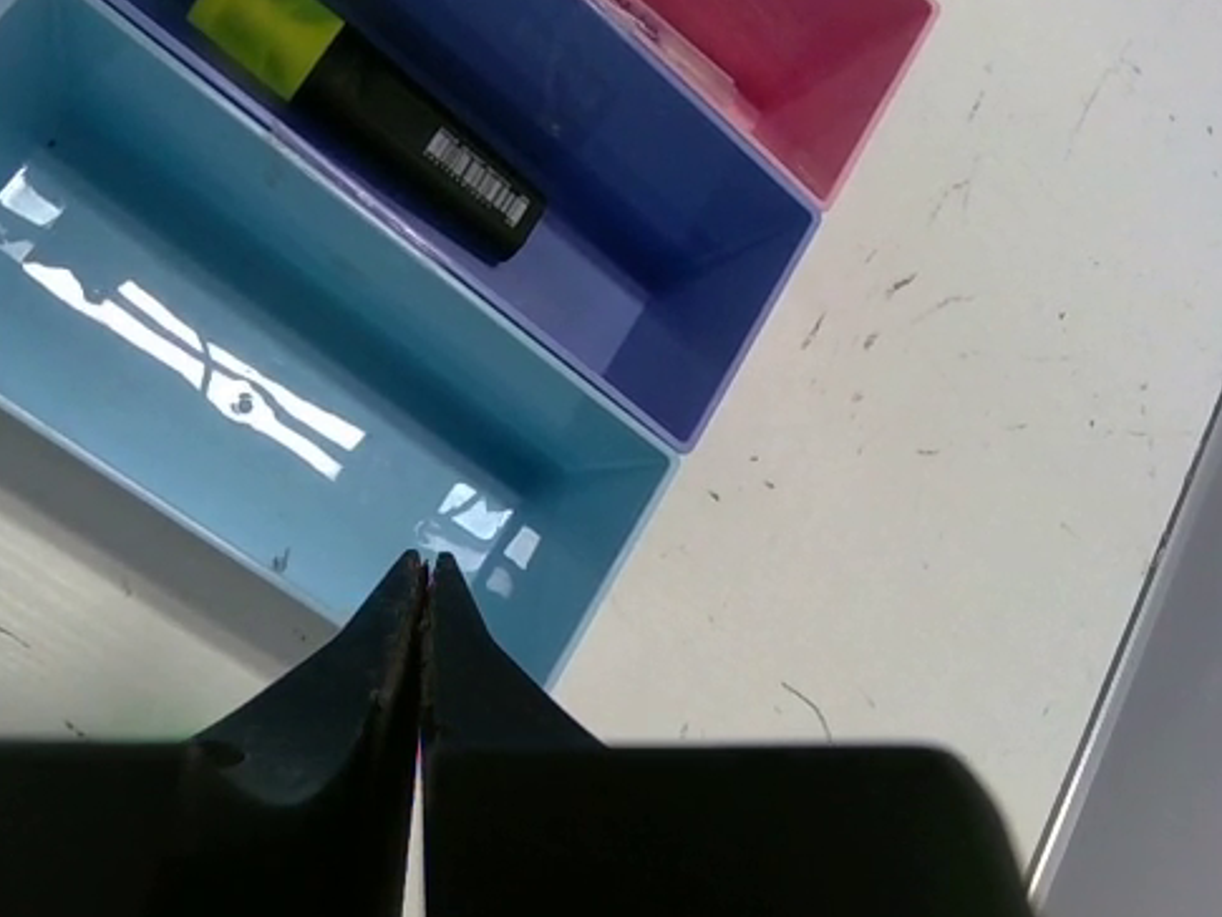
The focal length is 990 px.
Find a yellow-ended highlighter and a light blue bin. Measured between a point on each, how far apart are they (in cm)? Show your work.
Yellow-ended highlighter: at (255, 11), depth ≈ 25.0 cm
Light blue bin: at (71, 225), depth ≈ 24.4 cm
Difference across the image ≈ 7.2 cm
Depth difference = 25.0 - 24.4 = 0.6 cm
Distance = sqrt(difference across the image^2 + depth difference^2) = sqrt(7.2^2 + 0.6^2) = 7.2 cm
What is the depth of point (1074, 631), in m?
0.374
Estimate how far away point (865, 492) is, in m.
0.339
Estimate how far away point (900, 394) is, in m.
0.347
